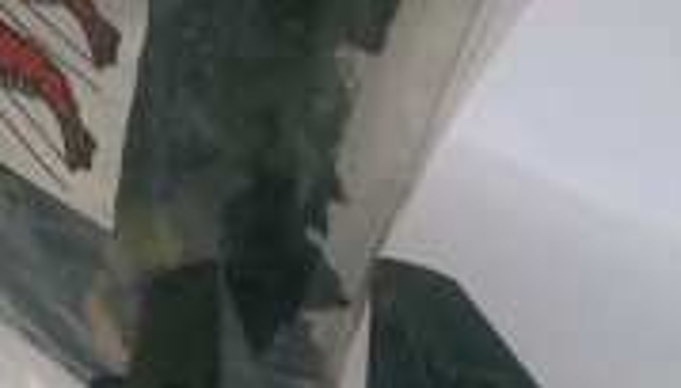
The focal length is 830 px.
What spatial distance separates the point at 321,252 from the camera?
101mm

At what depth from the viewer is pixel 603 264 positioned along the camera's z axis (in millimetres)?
246

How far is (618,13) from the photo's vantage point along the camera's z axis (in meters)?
0.375

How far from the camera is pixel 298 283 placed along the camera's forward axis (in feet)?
0.334

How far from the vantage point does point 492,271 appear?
0.791 ft

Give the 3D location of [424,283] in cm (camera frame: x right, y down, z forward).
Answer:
(0.9, 1.0, 9.6)

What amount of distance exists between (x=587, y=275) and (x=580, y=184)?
43 mm

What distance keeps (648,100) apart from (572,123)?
0.111 feet

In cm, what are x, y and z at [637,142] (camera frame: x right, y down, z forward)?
(9.8, -1.6, 29.6)

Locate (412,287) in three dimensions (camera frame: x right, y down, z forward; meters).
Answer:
(0.008, 0.011, 0.094)

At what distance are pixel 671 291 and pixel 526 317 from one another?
0.042 m

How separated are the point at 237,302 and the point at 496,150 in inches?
7.71

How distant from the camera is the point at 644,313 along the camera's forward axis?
0.231 m

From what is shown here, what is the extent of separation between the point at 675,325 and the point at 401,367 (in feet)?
0.545

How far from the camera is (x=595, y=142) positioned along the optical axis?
0.970ft

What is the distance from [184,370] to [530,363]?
155mm

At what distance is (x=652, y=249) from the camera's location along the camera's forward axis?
253 millimetres

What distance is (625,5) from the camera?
38.0cm
